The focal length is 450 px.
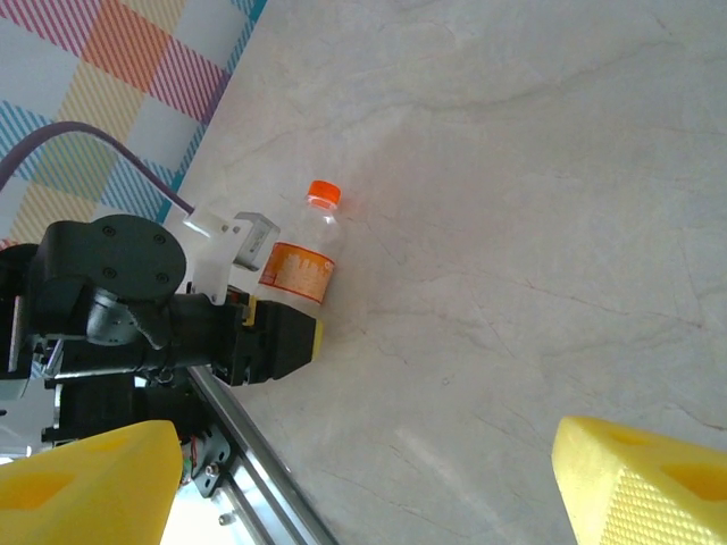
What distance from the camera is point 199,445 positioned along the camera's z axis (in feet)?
1.603

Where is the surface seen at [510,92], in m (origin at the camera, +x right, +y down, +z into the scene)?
(0.121, -0.144, 0.352)

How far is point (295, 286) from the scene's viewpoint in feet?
1.280

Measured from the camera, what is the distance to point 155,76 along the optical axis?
62.7 cm

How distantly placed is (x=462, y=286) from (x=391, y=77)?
0.229m

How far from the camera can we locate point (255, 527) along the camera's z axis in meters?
0.424

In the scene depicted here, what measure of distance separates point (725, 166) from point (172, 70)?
655mm

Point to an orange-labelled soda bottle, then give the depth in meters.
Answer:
(298, 269), 0.393 meters

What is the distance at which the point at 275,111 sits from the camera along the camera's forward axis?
54.9 cm

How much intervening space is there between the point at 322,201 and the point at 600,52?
0.252m

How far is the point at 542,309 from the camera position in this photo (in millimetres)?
302

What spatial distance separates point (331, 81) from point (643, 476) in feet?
1.638

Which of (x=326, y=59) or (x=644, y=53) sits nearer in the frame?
(x=644, y=53)

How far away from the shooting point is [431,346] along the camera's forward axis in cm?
34.9

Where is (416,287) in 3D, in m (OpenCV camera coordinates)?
(0.048, 0.011, 0.369)

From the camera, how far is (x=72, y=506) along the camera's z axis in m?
0.061

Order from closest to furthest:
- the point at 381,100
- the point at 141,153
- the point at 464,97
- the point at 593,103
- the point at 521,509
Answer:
the point at 521,509
the point at 593,103
the point at 464,97
the point at 381,100
the point at 141,153

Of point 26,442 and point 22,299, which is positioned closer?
point 22,299
